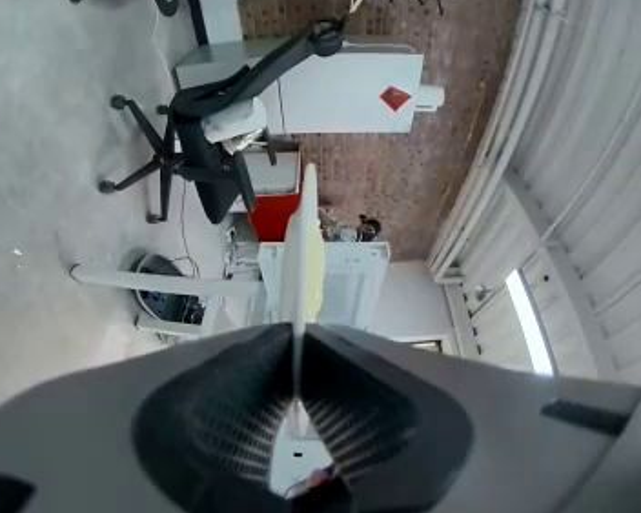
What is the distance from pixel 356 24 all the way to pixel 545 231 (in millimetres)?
2024

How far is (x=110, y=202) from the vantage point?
34.37 inches

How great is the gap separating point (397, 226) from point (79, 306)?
290.1 cm

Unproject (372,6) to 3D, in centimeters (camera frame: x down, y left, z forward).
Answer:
(-154.4, -37.3, 124.8)

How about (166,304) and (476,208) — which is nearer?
(166,304)

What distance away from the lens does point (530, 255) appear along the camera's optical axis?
6.854 ft

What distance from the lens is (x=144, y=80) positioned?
92.4cm

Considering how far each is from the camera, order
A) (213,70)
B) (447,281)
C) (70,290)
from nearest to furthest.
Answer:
1. (70,290)
2. (213,70)
3. (447,281)

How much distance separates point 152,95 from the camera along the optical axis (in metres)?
1.007

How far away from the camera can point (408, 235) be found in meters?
3.210

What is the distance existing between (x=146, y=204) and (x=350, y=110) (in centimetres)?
117.4

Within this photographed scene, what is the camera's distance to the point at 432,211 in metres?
2.866

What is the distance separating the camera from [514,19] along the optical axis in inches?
48.58

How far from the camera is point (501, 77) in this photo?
1.617 meters

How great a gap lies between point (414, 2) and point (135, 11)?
1647 mm

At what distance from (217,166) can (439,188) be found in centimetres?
233.9

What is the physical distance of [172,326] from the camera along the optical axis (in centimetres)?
110.8

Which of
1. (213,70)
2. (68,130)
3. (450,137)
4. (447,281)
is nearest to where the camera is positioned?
(68,130)

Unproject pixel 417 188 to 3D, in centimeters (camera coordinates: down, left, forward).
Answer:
(-64.2, -97.1, 257.1)

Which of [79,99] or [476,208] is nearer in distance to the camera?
[79,99]

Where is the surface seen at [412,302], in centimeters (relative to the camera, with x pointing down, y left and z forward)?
(59.8, -113.2, 341.1)

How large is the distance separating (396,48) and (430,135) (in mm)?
1086
